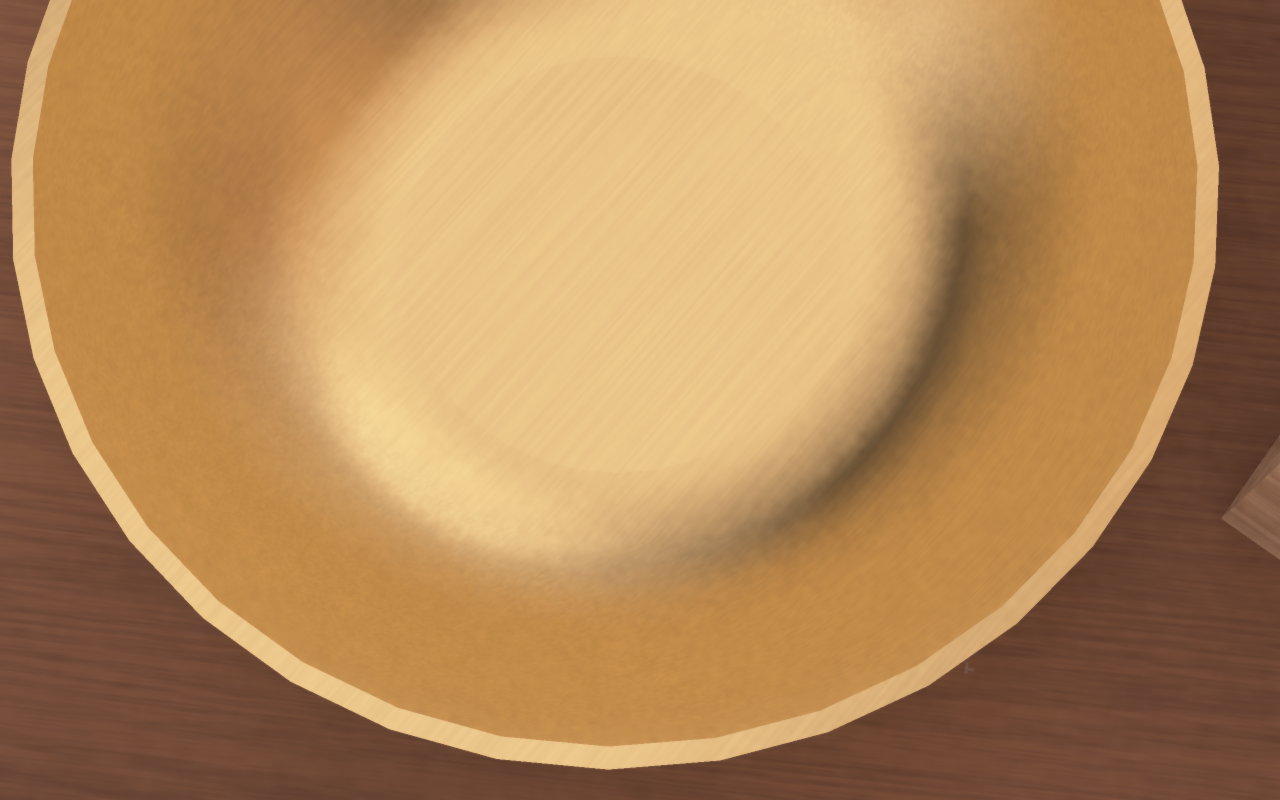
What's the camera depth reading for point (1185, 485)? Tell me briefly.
Seen from the camera, point (1185, 485) lies at a depth of 386 mm.
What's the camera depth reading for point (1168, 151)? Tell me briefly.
The distance between the lens and point (1168, 151) is 356 mm.
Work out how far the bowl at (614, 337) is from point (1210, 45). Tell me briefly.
The direct distance between the bowl at (614, 337) and point (1210, 45) works out to 109 mm.
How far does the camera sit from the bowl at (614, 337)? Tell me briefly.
The camera is separated from the bowl at (614, 337) by 389 mm.
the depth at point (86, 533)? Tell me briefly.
Point (86, 533) lies at roughly 385 mm from the camera.
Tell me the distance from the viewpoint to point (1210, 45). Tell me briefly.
Seen from the camera, point (1210, 45) lies at a depth of 405 mm.
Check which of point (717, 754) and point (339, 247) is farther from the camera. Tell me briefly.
Depth comparison of point (717, 754) and point (339, 247): the farther is point (339, 247).
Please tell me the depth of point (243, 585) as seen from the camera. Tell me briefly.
The range from the camera to point (243, 585) is 345 mm.
